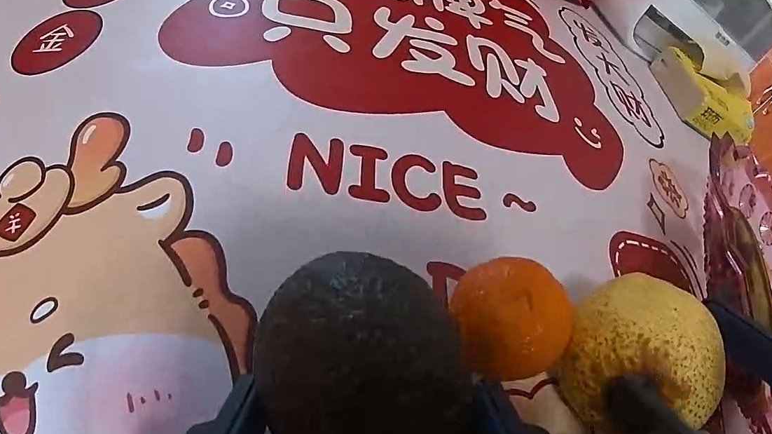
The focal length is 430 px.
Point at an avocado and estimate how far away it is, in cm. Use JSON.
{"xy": [366, 388], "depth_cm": 8.9}
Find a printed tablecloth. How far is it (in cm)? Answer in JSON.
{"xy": [85, 83], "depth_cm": 16.3}
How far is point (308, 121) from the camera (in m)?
0.188
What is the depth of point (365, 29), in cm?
23.6
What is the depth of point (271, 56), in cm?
20.2
